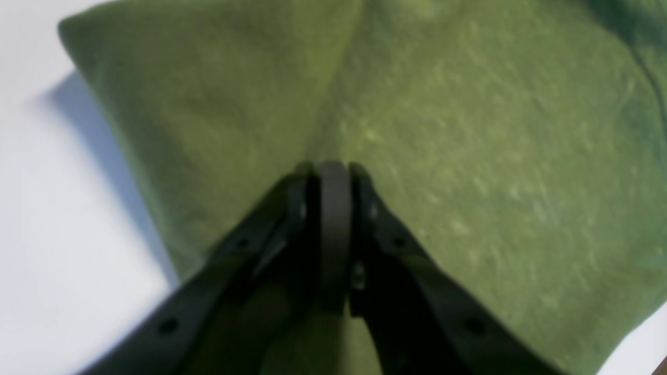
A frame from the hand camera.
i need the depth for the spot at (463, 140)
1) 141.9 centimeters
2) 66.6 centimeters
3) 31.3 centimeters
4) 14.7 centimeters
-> 4)
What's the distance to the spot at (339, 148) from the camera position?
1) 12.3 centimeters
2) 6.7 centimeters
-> 1)
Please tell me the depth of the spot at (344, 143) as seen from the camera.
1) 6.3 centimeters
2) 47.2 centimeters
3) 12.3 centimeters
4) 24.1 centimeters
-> 3)
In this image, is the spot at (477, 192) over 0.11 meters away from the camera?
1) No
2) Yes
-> 2)
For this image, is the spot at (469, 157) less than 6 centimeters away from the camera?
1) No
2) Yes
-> 1)
